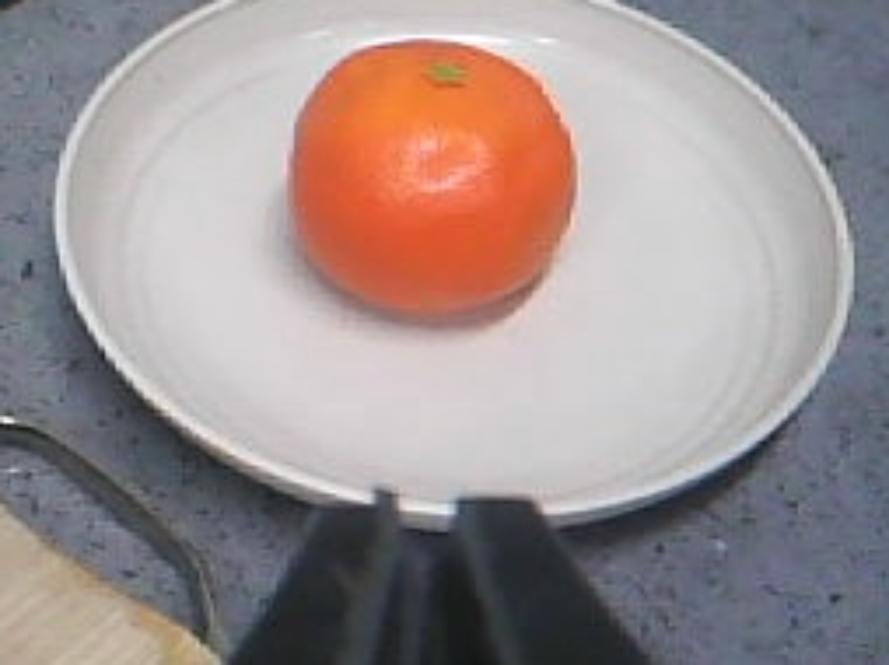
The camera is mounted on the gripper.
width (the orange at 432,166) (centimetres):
7.0
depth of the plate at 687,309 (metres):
0.443
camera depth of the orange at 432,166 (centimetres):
40.1
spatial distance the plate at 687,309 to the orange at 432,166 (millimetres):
87
